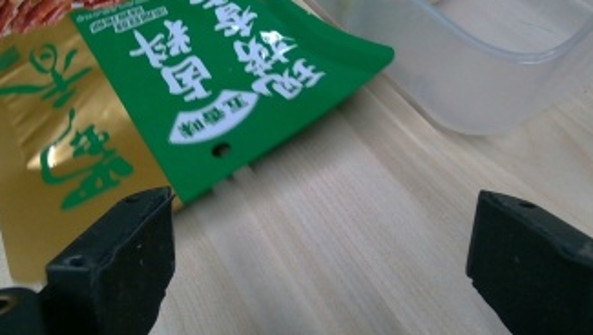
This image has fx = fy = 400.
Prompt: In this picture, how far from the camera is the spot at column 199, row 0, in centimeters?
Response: Somewhere near 20.6 cm.

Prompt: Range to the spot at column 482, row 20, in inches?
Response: It's roughly 8.4 in from the lens.

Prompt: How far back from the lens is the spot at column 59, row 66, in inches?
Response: It's about 7.3 in away.

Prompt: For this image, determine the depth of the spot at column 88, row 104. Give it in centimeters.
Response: 17.3 cm from the camera.

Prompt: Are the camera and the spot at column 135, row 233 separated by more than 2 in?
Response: yes

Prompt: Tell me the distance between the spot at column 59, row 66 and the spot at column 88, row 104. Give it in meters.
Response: The distance is about 0.031 m.

